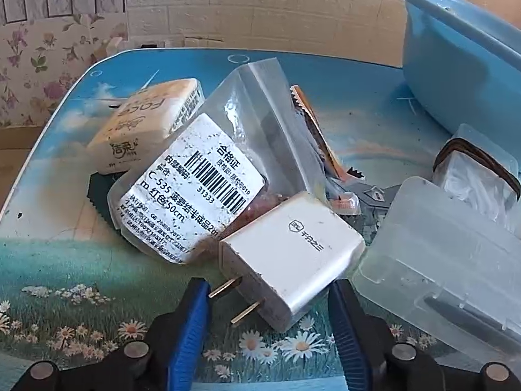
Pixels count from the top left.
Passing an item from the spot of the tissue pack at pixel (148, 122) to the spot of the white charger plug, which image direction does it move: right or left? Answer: Right
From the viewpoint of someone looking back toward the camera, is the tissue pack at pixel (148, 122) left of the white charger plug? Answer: No
